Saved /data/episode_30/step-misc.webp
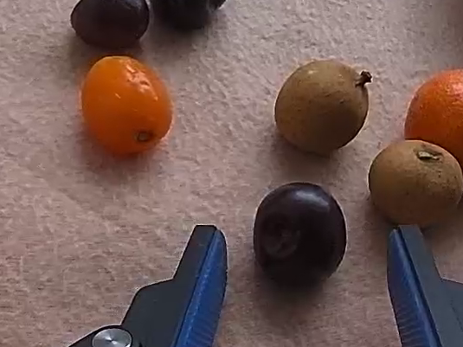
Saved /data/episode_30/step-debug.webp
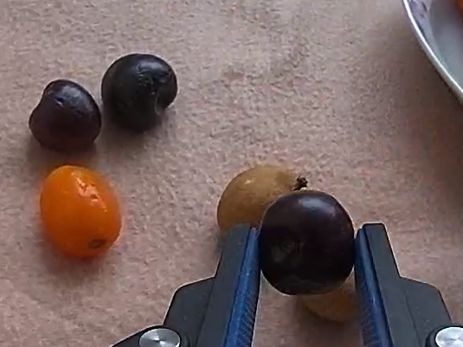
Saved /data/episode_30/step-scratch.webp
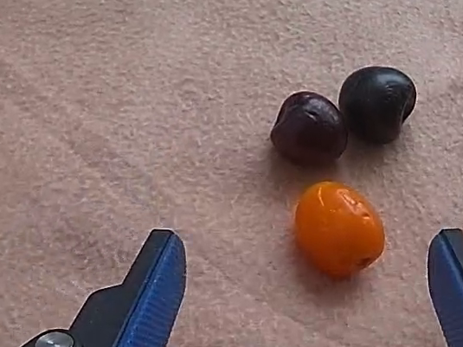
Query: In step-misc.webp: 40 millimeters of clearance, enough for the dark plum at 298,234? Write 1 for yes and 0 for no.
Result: 1
